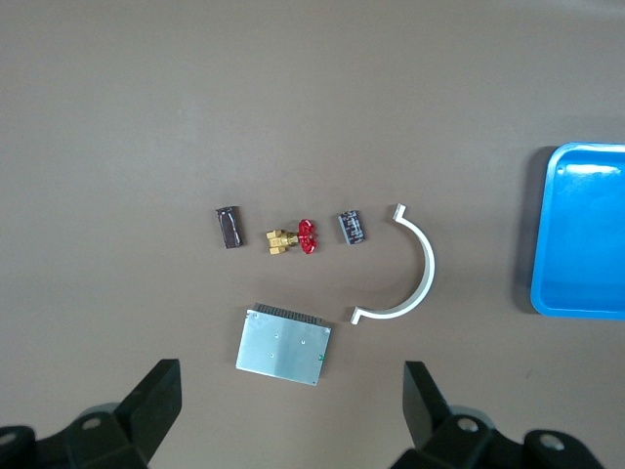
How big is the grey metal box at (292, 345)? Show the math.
Actual size ≈ 13.0 cm
Endpoints: (242, 334), (325, 353)
Size in the image = √((325 - 242)² + (353 - 334)²) = 85 px
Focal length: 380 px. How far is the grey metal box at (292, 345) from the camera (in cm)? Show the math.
Depth = focal length × actual size / size in the image = 380 × 13.0 / 85 = 58.1 cm
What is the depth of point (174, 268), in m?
0.60
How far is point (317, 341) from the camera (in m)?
0.58
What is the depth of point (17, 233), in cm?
59.7
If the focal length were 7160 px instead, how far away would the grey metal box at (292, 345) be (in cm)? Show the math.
Depth = focal length × actual size / size in the image = 7160 × 13.0 / 85 = 1095.1 cm
